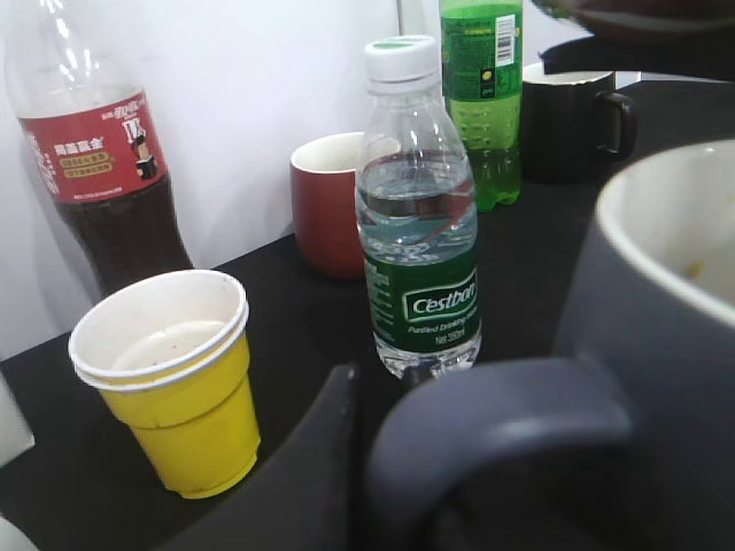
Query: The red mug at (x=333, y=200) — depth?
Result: 36.0 cm
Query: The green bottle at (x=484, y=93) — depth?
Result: 41.6 cm
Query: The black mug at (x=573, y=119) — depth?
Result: 46.4 cm
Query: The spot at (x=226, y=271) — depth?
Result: 42.5 cm
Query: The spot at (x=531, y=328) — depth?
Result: 32.1 cm
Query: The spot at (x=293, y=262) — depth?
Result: 42.1 cm
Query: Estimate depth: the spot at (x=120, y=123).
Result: 27.4 cm
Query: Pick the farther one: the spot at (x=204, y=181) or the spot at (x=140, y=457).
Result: the spot at (x=204, y=181)
